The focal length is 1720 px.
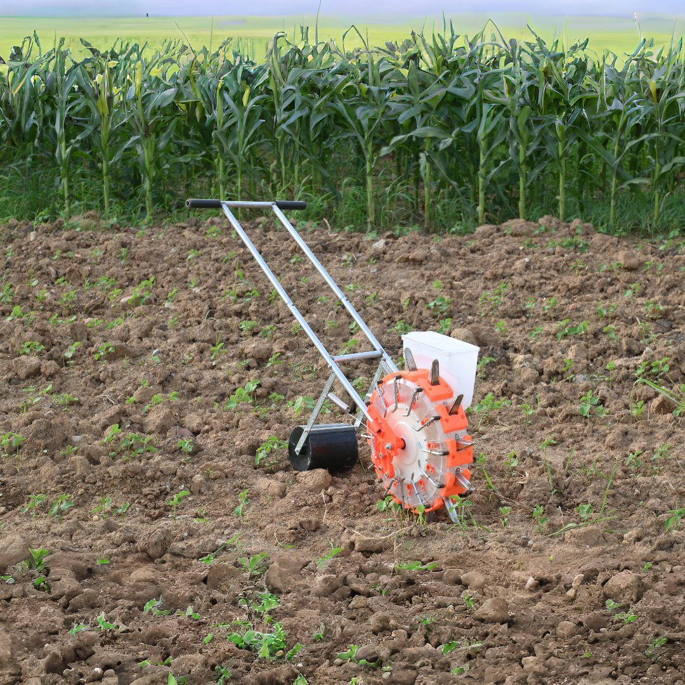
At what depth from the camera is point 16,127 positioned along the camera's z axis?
16719 mm

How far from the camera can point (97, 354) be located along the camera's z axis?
10.5 meters

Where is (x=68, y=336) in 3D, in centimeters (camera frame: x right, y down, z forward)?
(-177, -4, 1108)

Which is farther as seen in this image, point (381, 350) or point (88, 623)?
point (381, 350)

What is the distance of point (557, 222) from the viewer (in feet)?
46.2

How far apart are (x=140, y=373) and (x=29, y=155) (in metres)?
7.14

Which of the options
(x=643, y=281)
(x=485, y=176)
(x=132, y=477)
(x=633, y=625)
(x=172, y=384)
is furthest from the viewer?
(x=485, y=176)

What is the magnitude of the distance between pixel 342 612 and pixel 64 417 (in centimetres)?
371

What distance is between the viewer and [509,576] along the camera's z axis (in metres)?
5.97

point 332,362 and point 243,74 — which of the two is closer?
point 332,362

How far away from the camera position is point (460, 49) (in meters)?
15.4

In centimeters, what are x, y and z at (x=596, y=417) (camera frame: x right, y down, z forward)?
(130, 38, 877)

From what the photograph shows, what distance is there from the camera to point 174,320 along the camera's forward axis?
11555 mm

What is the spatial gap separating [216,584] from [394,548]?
2.48 feet

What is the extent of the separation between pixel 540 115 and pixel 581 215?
109 cm

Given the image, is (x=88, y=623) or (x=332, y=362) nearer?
(x=88, y=623)

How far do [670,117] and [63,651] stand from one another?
411 inches

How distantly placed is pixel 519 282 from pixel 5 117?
6360 mm

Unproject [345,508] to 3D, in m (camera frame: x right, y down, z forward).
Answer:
(0.01, 0.70, 7.23)

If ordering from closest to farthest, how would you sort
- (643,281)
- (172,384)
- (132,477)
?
(132,477)
(172,384)
(643,281)

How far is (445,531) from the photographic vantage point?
6.67m

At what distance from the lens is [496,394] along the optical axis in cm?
936

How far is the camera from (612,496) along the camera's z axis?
727 centimetres
